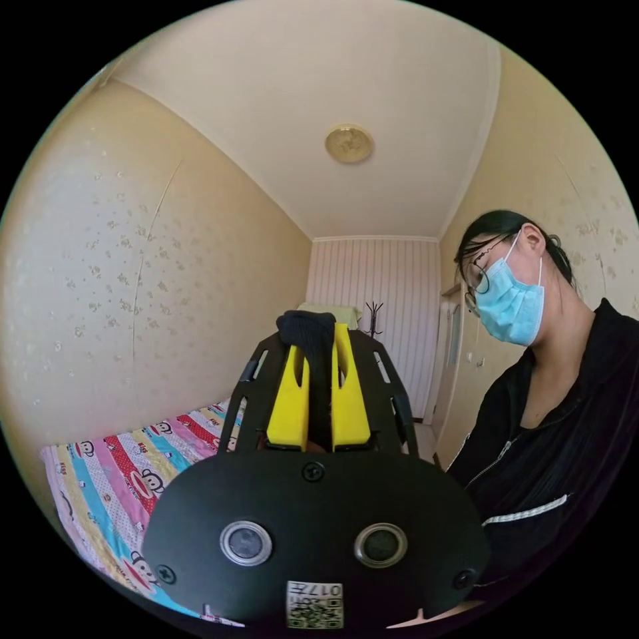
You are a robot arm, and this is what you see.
Between pixel (x=406, y=331) and pixel (x=222, y=197), the object deeper in the scene is pixel (x=406, y=331).
In terms of distance to the camera, between pixel (x=387, y=304) and pixel (x=182, y=399) the larger belongs to pixel (x=387, y=304).
In camera coordinates, pixel (x=222, y=205) has a depth of 4.6 feet.
The vector from pixel (x=406, y=331) to pixel (x=387, y=304) has a length of 1.8 feet.
